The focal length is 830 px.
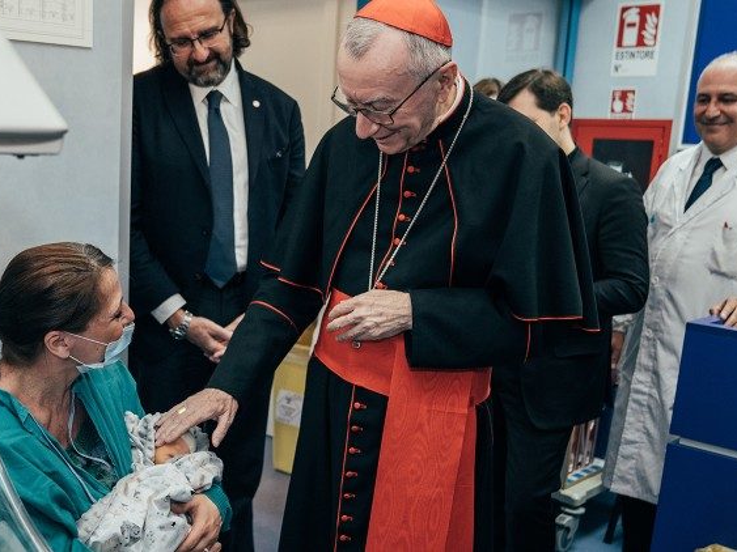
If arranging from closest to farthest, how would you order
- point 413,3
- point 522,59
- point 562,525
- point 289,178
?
point 413,3 → point 289,178 → point 562,525 → point 522,59

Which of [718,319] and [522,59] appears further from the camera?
[522,59]

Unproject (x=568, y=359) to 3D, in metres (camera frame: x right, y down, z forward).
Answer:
(0.58, 0.24, 2.42)

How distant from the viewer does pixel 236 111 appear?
229 cm

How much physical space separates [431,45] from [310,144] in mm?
2562

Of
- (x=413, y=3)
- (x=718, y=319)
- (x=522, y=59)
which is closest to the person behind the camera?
(x=413, y=3)

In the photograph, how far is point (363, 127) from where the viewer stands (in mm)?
1480

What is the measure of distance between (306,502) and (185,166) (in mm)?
950

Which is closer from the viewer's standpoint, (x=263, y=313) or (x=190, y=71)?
(x=263, y=313)

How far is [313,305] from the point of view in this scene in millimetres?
1785

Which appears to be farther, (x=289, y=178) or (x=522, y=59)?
(x=522, y=59)

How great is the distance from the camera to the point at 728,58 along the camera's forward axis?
2571 mm

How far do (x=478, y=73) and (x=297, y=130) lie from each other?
7.53 ft

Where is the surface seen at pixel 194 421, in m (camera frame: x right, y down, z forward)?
(-0.32, 0.27, 1.53)

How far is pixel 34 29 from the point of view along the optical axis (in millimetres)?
1767

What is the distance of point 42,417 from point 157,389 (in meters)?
0.72

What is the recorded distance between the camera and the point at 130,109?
6.63 feet

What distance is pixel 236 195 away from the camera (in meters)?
2.26

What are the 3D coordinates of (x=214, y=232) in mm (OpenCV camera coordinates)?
(-411, -117, 2208)

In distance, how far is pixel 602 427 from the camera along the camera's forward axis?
3.85 meters

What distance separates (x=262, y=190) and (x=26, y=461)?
3.62 ft

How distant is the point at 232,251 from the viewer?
7.33 feet

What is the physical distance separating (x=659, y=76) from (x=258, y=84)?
283 cm
